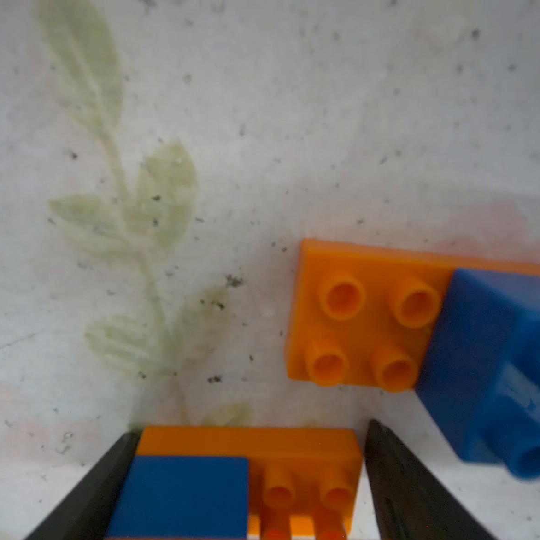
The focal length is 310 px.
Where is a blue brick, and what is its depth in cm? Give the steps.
Location: (184, 496)
Edge pixels: (120, 496), (247, 498)
Apparent span = √((247 - 120)² + (498 - 496)²) = 127 px
Real span ≈ 3.2 cm
Depth = focal length · real span / apparent span = 310 · 3.2 / 127 = 7.8 cm
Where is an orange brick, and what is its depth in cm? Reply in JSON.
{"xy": [368, 300], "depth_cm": 6.9}
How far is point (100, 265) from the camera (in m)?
0.077
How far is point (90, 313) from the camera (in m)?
0.082
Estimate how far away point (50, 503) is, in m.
0.105
